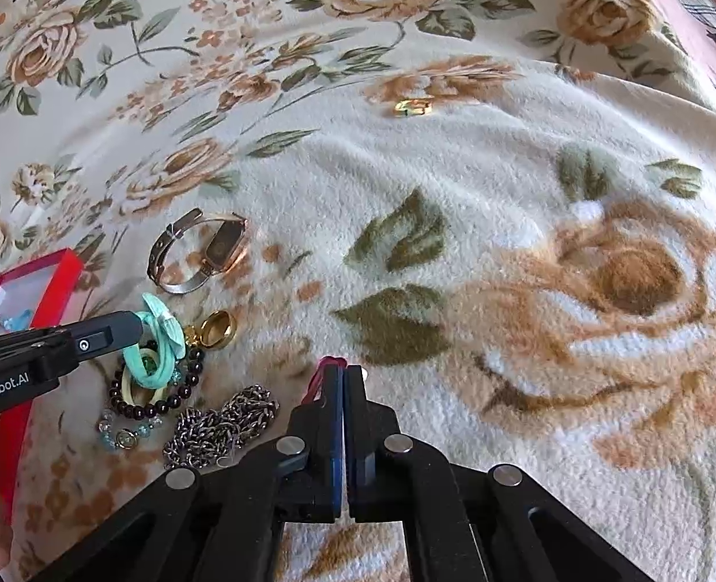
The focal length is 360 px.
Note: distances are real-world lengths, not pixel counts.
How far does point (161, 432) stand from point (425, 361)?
0.135 m

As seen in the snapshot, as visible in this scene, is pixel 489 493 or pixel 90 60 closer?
pixel 489 493

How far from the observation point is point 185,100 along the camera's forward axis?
0.418 m

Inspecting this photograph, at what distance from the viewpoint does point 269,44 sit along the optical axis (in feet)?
1.382

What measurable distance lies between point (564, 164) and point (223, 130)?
32.7 centimetres

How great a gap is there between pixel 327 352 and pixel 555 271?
111mm

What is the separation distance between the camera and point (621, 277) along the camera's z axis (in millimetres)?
133

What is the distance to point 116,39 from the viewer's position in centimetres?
35.4

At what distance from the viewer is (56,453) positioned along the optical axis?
152 mm

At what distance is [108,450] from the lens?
147 mm

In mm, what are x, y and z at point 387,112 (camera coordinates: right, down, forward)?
(26, -147, 267)

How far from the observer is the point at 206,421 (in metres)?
0.149

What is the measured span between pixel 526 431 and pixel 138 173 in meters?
0.435

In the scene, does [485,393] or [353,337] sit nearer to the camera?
[485,393]

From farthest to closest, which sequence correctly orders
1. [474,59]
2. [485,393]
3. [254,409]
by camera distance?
[474,59], [254,409], [485,393]

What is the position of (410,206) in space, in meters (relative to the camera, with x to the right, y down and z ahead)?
(0.030, -0.047, 0.194)

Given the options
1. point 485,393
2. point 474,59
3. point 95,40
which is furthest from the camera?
point 95,40

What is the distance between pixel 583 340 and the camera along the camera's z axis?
0.121m

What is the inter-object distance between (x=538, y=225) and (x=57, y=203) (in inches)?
25.55

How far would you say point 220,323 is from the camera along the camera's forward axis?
0.185 m

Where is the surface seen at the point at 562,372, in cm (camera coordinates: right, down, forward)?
(7.9, 3.1, 11.7)

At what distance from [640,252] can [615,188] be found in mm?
45

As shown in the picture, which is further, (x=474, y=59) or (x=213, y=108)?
(x=213, y=108)
